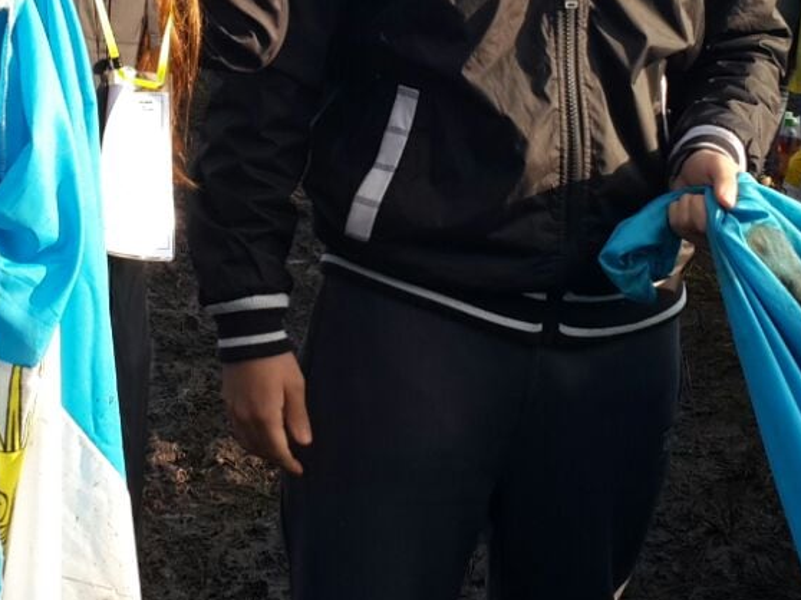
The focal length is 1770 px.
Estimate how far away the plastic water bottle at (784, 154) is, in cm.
640.6
